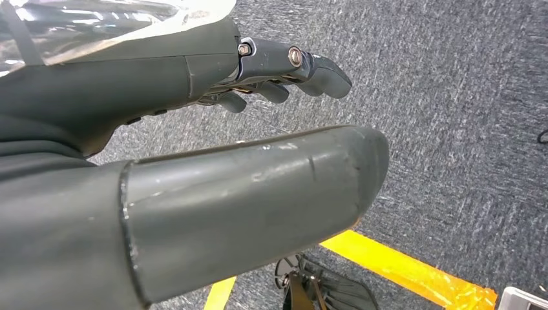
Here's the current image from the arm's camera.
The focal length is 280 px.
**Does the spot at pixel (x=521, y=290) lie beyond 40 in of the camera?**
No

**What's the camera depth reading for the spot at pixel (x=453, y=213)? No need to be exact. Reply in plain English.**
Close to 22 in.

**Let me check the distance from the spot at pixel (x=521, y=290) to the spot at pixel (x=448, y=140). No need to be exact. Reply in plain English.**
It's about 12 in.

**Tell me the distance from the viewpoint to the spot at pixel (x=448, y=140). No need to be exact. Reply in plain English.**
It's about 23 in away.

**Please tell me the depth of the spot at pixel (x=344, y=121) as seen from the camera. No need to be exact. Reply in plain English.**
The spot at pixel (x=344, y=121) sits about 28 in away.

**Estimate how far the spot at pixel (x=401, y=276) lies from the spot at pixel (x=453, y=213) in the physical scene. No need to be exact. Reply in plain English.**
About 7 in, straight-line.

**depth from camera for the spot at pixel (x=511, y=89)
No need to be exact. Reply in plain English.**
It's 22 in away.

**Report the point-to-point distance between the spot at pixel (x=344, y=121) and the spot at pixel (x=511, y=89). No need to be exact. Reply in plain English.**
About 13 in apart.

